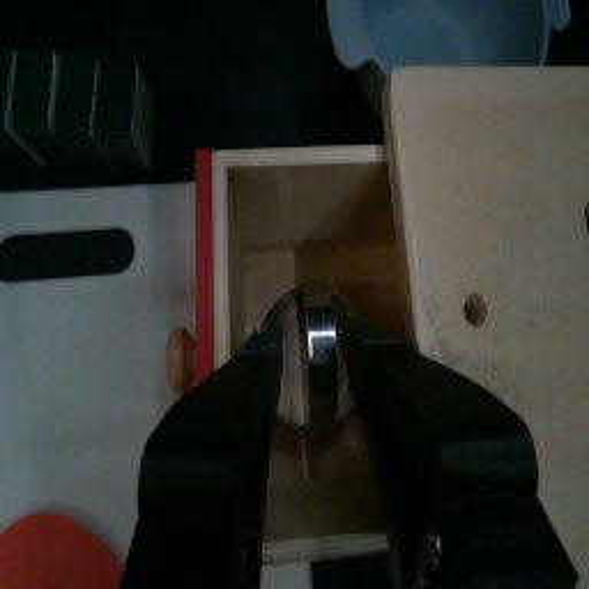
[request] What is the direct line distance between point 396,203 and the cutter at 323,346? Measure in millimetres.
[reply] Around 47 mm
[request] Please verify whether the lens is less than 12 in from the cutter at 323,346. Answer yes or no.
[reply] Yes
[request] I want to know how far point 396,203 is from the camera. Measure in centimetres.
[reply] Around 13 cm
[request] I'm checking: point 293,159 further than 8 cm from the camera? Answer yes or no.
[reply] Yes
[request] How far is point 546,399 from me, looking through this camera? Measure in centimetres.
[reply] Around 12 cm
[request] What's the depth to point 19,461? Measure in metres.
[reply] Around 0.21 m
